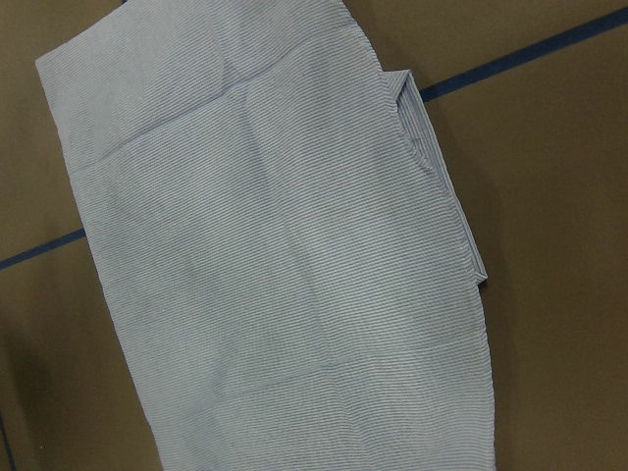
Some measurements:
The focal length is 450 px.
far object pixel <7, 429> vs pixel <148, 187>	pixel <7, 429>
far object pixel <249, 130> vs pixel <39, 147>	pixel <39, 147>
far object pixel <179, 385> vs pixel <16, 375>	pixel <16, 375>
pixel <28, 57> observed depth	51.6 centimeters
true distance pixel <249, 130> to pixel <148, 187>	12.8 centimeters
